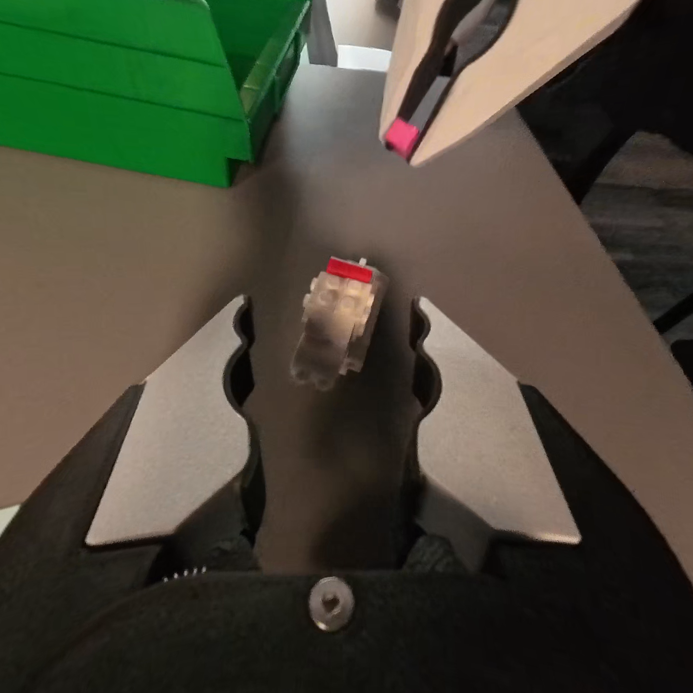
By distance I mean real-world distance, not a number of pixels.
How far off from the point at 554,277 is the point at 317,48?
23.64 inches

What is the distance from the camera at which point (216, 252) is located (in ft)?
0.721

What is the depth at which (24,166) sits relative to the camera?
234 mm

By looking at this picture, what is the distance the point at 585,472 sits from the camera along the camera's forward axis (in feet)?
0.242

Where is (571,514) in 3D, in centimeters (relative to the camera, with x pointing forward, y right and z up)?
(6.7, 3.7, -2.8)

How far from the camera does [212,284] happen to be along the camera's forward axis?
208 mm

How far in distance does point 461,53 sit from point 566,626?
527mm

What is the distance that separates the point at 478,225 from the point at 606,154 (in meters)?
0.467

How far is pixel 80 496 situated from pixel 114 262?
17.6 centimetres

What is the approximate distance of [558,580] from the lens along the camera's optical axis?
2.28 inches

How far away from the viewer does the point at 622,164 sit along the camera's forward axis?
1.955 m

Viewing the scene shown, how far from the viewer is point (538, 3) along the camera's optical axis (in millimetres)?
100

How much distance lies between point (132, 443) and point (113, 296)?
0.485 ft

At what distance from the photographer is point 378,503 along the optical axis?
16.1 centimetres

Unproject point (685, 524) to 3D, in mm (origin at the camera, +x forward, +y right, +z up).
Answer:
(175, 147, -77)

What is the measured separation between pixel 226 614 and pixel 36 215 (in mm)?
255

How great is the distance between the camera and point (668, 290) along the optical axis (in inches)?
58.53

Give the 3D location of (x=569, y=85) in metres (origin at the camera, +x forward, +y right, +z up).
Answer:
(0.510, 0.292, 0.345)
